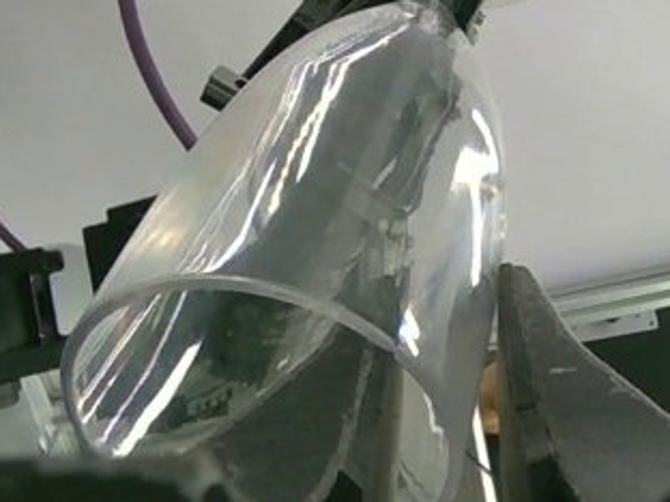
In this photo, does the point at (37, 114) lie less than 140 cm from the point the shot was taken from? (yes/no)
yes
which of the point at (460, 13) and the point at (33, 13) does the camera see from farther away
point at (33, 13)
Which of the point at (346, 419) and the point at (576, 288) is at the greater distance from the camera?
point at (576, 288)
Estimate the distance from the camera to the point at (585, 376). In cm, please.
9.6
Camera-to-point at (546, 393) range (cm)?
9.2
Roughly how far is the point at (576, 288) from the point at (33, 13) in the actual scene (cm)?
55.3
